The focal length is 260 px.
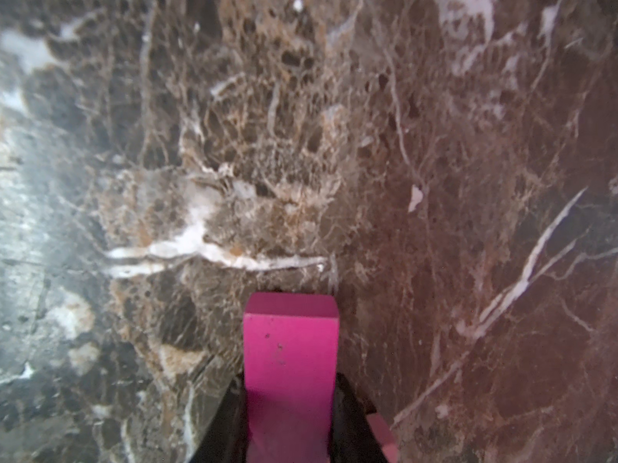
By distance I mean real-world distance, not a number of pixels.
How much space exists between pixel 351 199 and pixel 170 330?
2.96 inches

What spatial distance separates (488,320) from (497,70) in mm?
98

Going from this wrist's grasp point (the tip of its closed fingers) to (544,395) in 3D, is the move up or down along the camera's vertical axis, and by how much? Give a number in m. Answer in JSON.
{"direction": "down", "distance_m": 0.032}

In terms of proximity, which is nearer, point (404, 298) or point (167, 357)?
point (167, 357)

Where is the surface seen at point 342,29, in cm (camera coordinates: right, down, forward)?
(1.0, -5.8, 8.2)

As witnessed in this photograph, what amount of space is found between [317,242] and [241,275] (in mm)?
29

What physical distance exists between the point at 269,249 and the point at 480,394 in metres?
0.132

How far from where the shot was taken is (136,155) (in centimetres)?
7.1

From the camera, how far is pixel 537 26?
0.104 meters

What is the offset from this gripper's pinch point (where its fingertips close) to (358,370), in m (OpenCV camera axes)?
(0.029, 0.002, 0.018)

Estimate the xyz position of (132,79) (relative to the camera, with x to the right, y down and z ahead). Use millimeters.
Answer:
(-48, -39, 68)

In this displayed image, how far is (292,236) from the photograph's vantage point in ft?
0.298

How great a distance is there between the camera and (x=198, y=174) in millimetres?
77

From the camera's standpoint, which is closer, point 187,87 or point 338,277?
point 187,87

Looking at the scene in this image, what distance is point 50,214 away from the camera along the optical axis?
0.067 m

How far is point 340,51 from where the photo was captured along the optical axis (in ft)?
0.274

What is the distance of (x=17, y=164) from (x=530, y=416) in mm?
248

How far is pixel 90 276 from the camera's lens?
0.073 m

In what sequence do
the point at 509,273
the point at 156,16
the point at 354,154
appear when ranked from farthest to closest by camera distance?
the point at 509,273
the point at 354,154
the point at 156,16

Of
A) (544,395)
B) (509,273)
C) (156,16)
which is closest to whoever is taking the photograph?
(156,16)

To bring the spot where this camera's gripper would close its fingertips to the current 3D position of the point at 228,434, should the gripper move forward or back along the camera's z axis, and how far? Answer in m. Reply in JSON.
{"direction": "back", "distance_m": 0.030}

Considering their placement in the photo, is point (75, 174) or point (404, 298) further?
point (404, 298)

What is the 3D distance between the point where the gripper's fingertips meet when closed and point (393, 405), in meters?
0.059

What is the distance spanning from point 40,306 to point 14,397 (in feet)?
0.101

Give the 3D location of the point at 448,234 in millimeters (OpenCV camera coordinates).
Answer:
(56, 1, 111)

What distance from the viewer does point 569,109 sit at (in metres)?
0.117

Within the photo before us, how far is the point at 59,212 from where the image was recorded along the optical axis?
0.068m
